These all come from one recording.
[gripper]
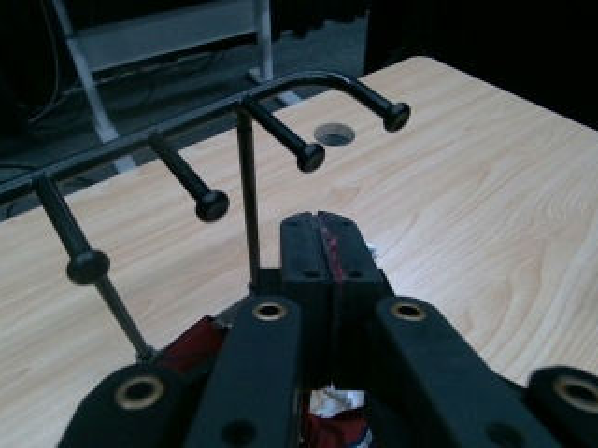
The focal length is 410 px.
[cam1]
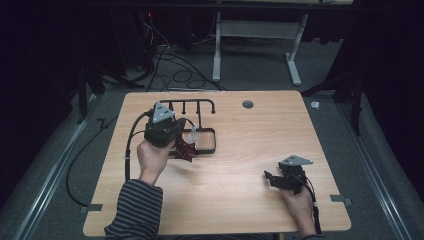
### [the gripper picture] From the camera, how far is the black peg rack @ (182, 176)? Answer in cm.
Approx. 14.4 cm.

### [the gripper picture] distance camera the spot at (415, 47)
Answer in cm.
Approx. 142.5 cm.

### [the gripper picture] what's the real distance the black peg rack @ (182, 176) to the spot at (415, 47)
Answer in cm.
Approx. 148.0 cm.

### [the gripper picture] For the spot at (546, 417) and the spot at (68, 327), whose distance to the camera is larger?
The spot at (68, 327).

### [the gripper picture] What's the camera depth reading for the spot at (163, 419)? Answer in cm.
Approx. 5.0 cm.

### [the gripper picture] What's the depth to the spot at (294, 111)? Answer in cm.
Approx. 52.0 cm.

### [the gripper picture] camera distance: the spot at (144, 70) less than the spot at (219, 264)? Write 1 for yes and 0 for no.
0

